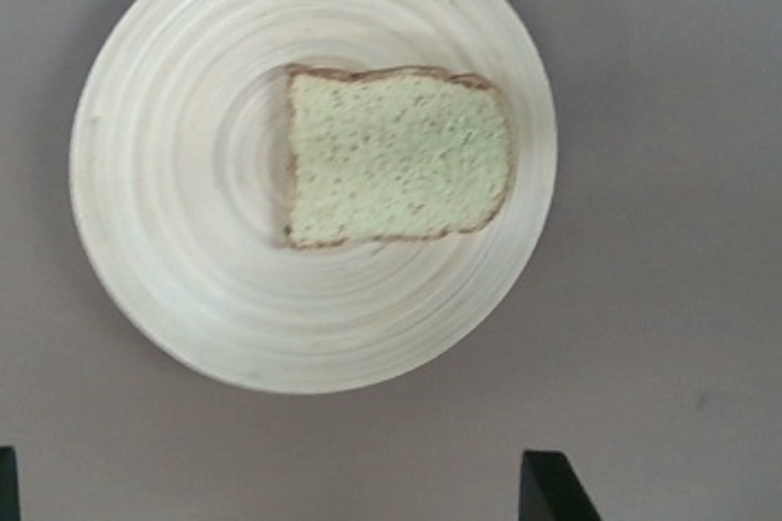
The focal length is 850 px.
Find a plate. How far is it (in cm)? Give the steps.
Position in the image: (181, 113)
Edge pixels: (71, 154), (554, 154)
Size in pixels = 554 - 71 = 483 px
Real size ≈ 30.8 cm
Distance from the camera = focal length · real size / size in pixels = 850 · 30.8 / 483 = 54.2 cm
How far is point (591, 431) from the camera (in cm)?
65.9
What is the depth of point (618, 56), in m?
0.587
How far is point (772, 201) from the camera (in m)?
0.636
